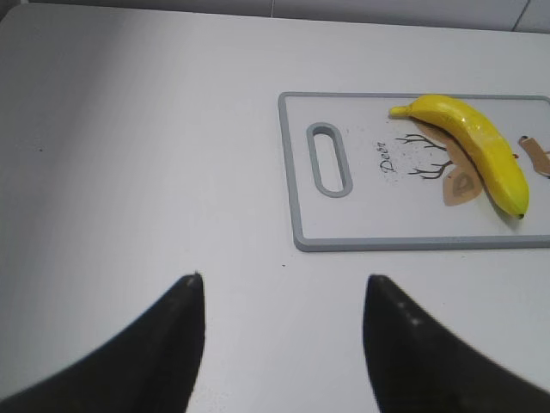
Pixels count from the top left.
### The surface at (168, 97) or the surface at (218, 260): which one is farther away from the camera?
the surface at (168, 97)

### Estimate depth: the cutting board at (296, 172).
44.7 centimeters

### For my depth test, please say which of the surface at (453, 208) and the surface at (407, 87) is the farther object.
the surface at (407, 87)

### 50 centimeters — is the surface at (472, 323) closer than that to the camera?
yes

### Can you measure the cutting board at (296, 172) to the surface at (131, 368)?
38.0 centimeters

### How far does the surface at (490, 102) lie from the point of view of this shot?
55.5 centimeters

